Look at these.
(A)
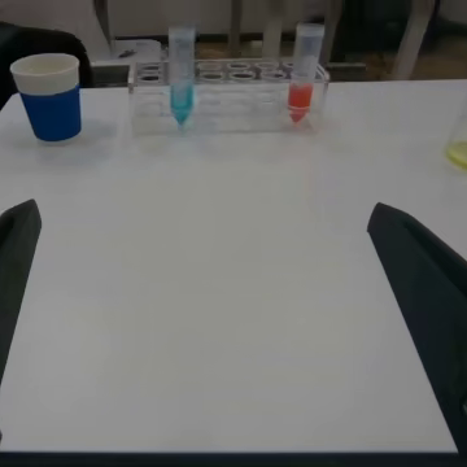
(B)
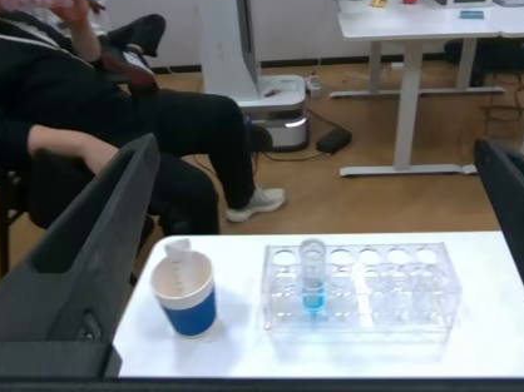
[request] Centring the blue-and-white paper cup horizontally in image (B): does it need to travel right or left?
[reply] right
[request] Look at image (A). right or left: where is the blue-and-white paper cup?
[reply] left
